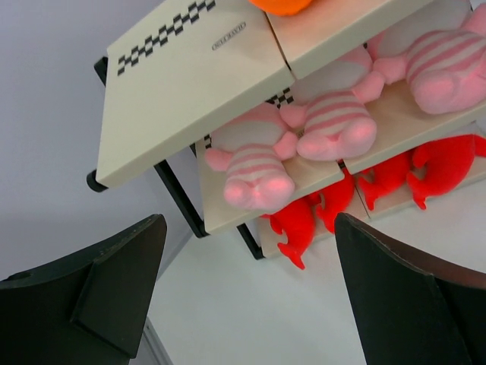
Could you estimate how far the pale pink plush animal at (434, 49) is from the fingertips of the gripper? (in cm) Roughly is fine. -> 31 cm
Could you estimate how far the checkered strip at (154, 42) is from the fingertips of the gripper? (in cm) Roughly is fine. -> 32 cm
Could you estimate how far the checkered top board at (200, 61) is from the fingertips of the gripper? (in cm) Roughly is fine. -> 22 cm
